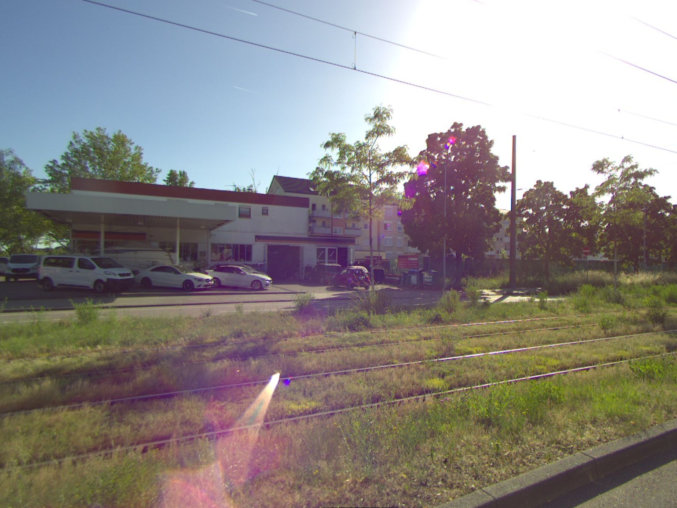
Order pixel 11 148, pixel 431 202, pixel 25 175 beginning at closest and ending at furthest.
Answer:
pixel 431 202 → pixel 11 148 → pixel 25 175

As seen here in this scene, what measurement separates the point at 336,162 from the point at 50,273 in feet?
61.6

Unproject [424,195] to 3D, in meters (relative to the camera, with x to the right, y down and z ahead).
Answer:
(6.48, -4.23, 31.07)

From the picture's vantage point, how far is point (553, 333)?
8896mm

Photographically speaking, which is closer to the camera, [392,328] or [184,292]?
[392,328]

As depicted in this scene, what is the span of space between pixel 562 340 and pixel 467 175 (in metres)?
24.8

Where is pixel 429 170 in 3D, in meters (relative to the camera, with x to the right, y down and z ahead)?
(7.29, -6.41, 32.81)

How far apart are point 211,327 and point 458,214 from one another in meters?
23.4

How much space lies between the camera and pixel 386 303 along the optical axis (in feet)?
44.4

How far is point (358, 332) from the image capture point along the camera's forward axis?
9.04m

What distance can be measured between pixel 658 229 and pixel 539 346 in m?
47.3

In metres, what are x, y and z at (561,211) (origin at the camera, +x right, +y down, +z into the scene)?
(21.98, -4.02, 39.78)

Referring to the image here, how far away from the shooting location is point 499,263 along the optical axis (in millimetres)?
39676

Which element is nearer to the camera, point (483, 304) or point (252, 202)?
point (483, 304)

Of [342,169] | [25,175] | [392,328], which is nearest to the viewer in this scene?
[392,328]

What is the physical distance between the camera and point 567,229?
35717 millimetres

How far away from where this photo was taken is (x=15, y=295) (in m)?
21.1

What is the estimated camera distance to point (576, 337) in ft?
26.9

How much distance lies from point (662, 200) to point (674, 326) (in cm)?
4387

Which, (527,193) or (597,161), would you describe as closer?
(597,161)

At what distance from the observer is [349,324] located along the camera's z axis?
34.2 feet

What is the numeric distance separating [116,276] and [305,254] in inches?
732

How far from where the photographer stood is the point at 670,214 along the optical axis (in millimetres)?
42924
